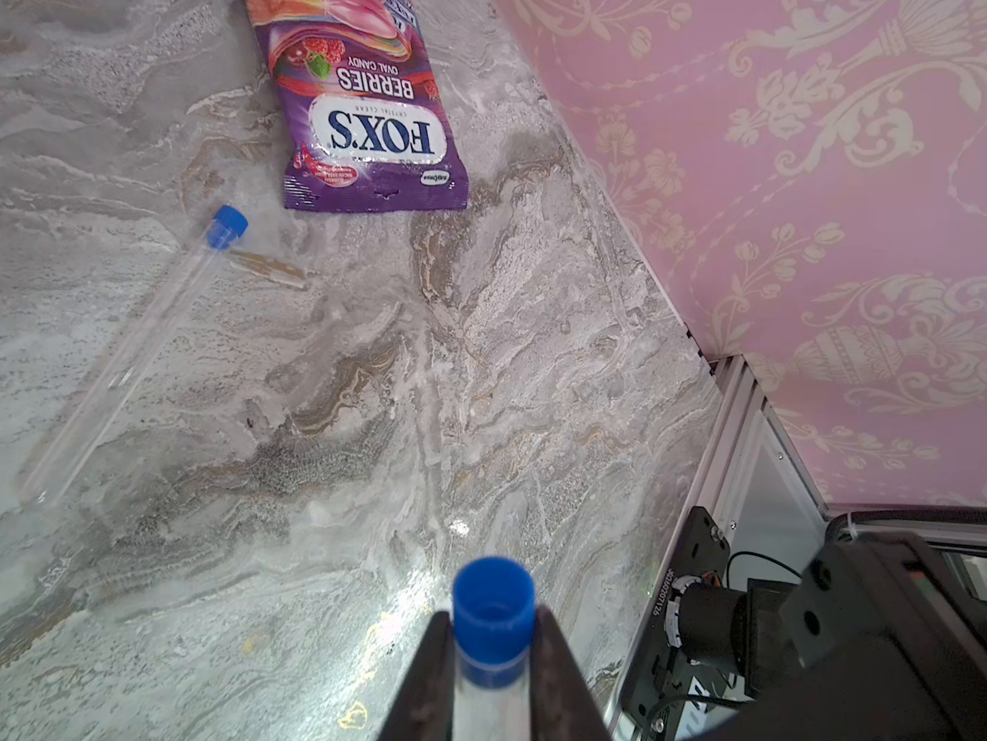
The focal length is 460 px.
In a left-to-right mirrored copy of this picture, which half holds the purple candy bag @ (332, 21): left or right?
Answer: right
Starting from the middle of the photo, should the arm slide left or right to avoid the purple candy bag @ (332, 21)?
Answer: right
